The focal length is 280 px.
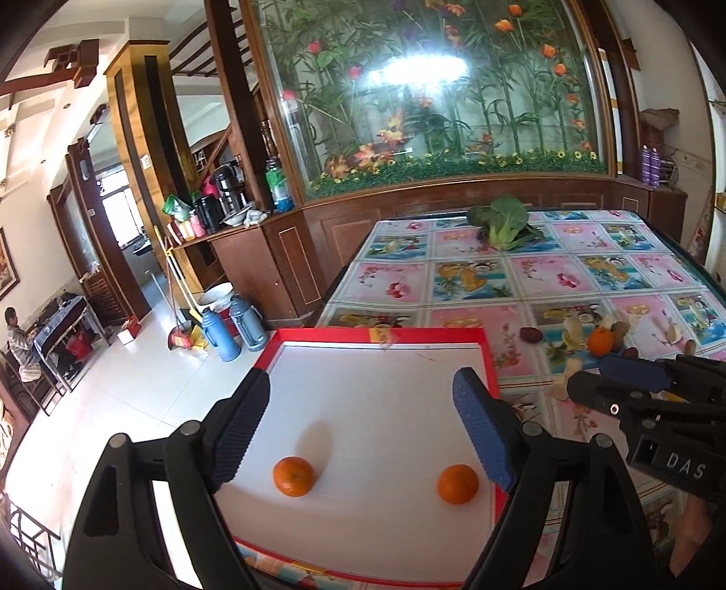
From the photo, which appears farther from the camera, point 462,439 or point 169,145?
point 169,145

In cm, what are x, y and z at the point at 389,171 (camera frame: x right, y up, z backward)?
(15.2, 64.4, -130.1)

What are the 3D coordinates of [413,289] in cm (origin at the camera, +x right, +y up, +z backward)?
(8.5, 1.6, -44.4)

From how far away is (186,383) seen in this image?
1513 millimetres

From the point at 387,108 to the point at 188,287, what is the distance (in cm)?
180.8

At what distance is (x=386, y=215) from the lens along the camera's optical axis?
1372 mm

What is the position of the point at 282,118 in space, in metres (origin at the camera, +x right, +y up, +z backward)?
(-0.414, 0.964, -1.227)

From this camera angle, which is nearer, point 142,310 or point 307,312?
point 307,312

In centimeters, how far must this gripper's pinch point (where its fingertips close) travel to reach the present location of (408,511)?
13.7

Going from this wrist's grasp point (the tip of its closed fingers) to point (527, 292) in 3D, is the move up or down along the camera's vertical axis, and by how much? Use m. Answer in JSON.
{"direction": "up", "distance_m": 0.045}

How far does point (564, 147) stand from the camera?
1.00m

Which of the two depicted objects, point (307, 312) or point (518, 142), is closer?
point (518, 142)

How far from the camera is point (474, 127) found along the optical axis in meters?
1.10

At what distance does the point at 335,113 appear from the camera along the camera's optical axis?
1189 mm

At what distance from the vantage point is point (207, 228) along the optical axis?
145.9 cm

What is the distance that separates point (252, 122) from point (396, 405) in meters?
1.67

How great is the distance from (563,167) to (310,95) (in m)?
1.37

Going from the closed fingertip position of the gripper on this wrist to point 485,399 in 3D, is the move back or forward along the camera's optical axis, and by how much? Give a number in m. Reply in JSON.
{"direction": "back", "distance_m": 0.043}

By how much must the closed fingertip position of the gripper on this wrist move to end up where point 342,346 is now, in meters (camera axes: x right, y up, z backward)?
(-0.021, -0.024, -0.212)

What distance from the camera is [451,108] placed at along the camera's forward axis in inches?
42.21

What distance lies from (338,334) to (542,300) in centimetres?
28.9

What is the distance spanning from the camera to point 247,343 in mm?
1616

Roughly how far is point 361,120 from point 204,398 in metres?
1.74

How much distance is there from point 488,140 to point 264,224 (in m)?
1.24

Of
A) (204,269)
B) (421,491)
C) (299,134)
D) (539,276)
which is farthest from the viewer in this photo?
(204,269)

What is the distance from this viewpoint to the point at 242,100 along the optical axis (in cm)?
119.6

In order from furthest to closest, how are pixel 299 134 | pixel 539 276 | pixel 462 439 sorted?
pixel 299 134 > pixel 539 276 > pixel 462 439
